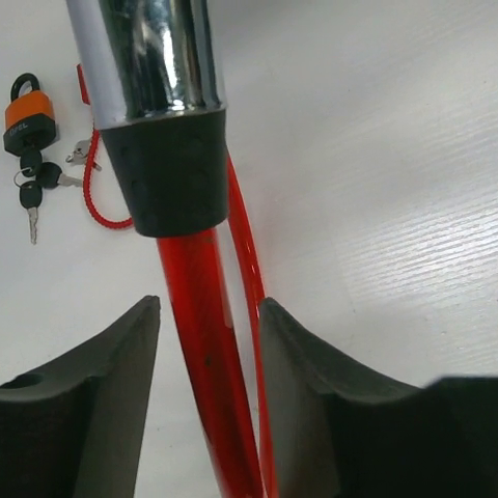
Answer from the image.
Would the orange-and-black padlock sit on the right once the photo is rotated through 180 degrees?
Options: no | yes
yes
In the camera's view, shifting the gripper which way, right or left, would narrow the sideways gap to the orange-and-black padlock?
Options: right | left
left
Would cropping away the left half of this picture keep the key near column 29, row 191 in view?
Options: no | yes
no
